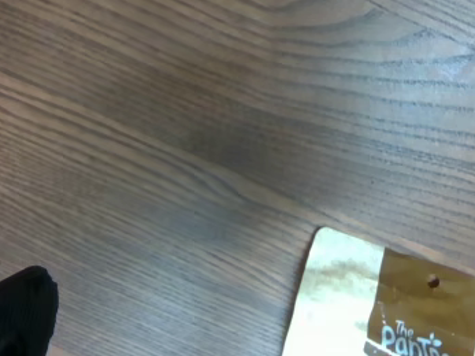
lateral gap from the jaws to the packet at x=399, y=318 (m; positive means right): 0.074
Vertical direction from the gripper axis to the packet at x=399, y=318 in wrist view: down
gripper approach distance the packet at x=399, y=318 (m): 0.131
